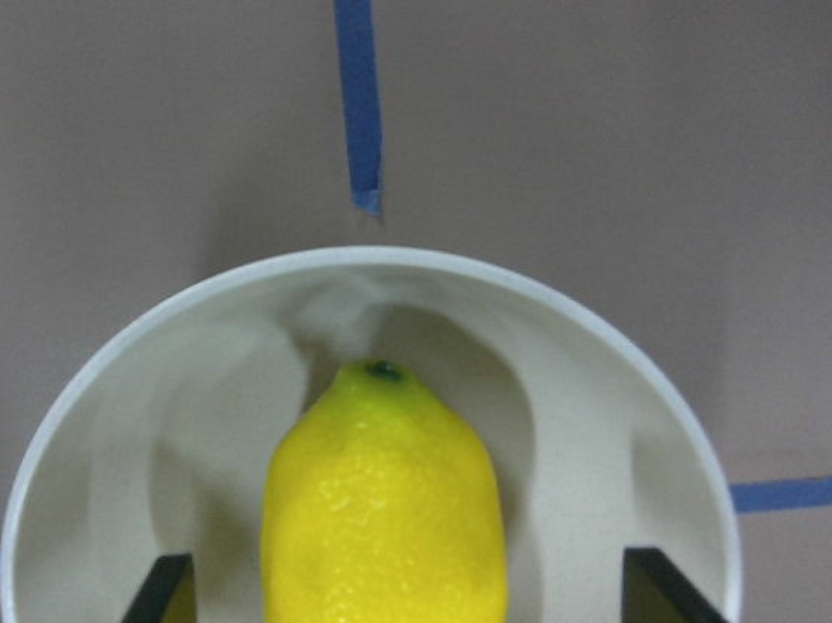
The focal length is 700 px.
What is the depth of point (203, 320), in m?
0.160
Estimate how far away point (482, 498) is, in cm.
16.2
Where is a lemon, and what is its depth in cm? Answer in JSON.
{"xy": [384, 555], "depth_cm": 15.0}
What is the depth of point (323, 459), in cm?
15.4
